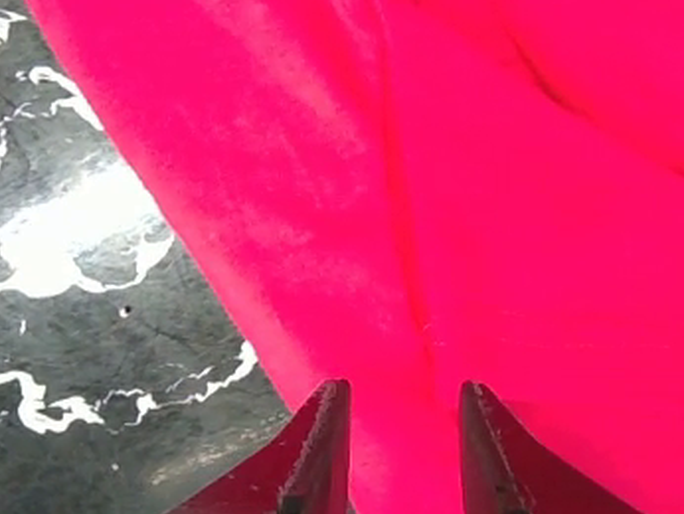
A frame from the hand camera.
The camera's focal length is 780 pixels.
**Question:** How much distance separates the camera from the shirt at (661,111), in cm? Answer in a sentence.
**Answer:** Along the camera's viewing axis, the shirt at (661,111) is 17.7cm out.

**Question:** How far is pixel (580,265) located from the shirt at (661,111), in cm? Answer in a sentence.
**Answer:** distance from pixel (580,265) to the shirt at (661,111) is roughly 4.1cm

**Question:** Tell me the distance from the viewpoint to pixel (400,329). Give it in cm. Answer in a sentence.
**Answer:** Along the camera's viewing axis, pixel (400,329) is 18.8cm out.

